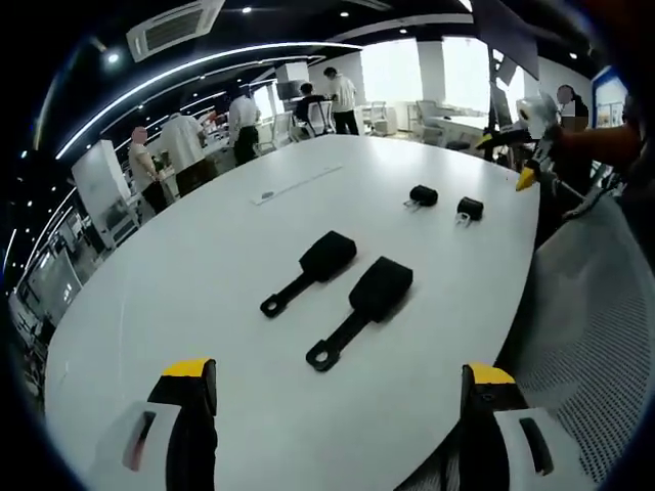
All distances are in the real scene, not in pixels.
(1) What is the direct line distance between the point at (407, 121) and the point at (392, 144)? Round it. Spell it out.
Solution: three hundred eighty-two centimetres
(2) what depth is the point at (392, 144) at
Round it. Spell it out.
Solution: seventy-nine centimetres
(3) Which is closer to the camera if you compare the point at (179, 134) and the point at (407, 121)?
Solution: the point at (179, 134)
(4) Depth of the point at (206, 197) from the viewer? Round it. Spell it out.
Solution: sixty-six centimetres
